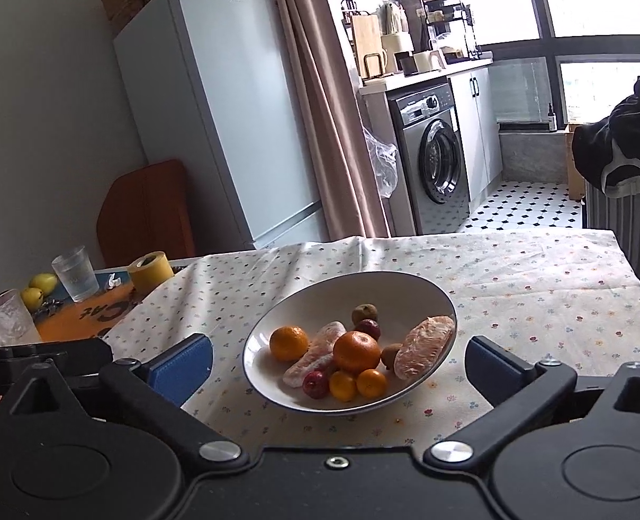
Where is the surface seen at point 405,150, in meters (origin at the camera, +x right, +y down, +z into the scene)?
(0.385, -0.495, 1.717)

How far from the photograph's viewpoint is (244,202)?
3.864 ft

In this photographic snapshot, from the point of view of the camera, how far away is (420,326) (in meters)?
0.34

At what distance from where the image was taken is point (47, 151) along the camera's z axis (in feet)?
3.75

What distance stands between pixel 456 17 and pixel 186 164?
2.21 meters

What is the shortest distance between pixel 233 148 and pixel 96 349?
102.7 centimetres

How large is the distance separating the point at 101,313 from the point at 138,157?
3.148 ft

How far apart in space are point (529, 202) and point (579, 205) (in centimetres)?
34.8

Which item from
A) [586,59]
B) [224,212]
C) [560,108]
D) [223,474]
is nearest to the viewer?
[223,474]

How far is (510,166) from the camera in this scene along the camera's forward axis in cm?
262.3

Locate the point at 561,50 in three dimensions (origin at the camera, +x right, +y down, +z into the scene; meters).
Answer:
(1.608, -1.390, 2.001)

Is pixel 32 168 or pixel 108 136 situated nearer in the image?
pixel 32 168

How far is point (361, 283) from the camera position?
0.45m

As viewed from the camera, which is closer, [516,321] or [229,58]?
[516,321]

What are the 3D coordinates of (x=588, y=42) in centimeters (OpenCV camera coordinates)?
(174.4, -140.2, 183.1)

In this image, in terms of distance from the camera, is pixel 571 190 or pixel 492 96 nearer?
pixel 571 190

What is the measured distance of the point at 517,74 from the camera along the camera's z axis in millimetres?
2340

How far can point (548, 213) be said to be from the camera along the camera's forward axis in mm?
2047

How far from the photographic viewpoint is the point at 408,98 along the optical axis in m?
1.69

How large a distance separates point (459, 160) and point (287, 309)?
6.287ft

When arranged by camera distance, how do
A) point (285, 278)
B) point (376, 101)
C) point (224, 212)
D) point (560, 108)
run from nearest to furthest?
point (285, 278)
point (224, 212)
point (376, 101)
point (560, 108)

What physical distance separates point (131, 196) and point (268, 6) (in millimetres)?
819

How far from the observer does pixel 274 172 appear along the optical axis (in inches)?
49.22
